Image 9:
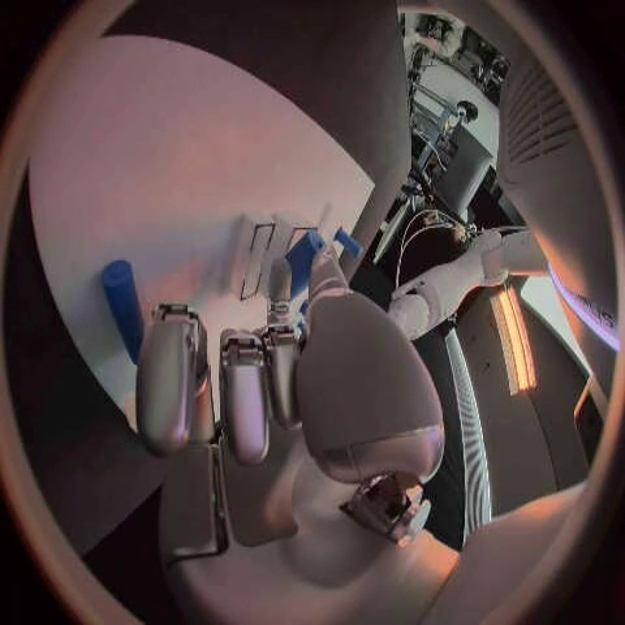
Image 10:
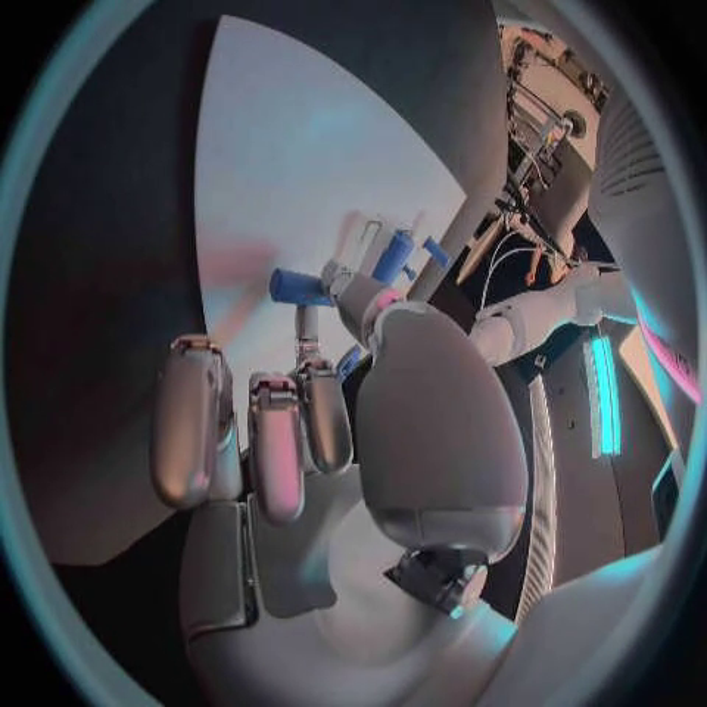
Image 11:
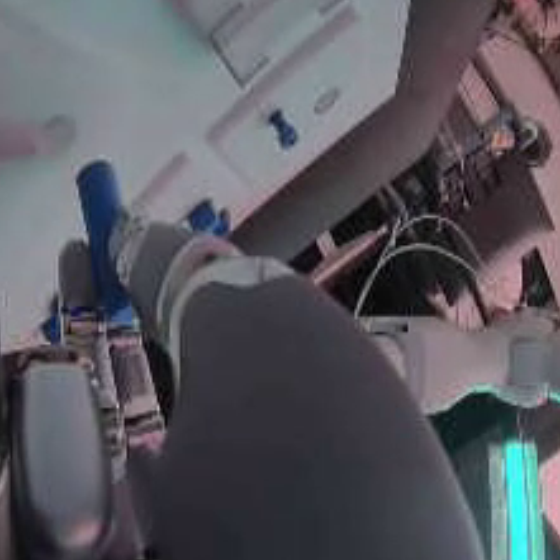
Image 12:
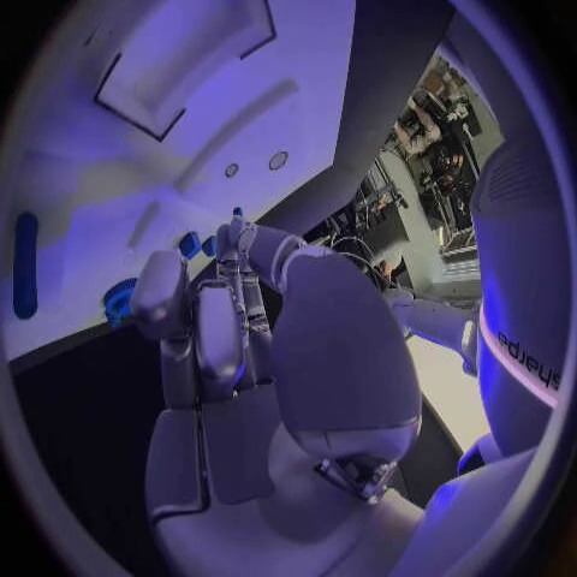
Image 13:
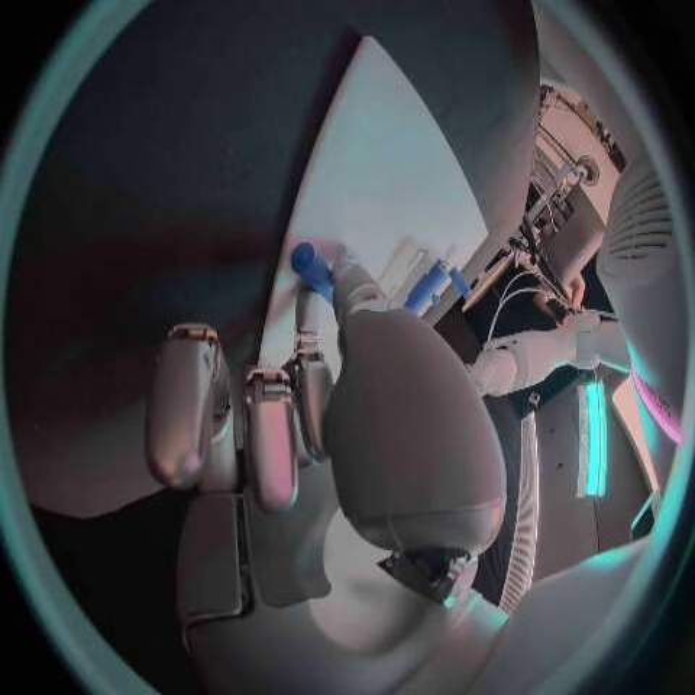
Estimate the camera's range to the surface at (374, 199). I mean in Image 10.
around 14.3 cm
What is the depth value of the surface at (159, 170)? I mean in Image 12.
around 7.8 cm
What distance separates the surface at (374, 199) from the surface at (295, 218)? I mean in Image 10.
around 7.4 cm
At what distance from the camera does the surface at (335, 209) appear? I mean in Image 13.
around 9.4 cm
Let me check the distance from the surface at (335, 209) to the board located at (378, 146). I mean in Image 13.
around 3.5 cm
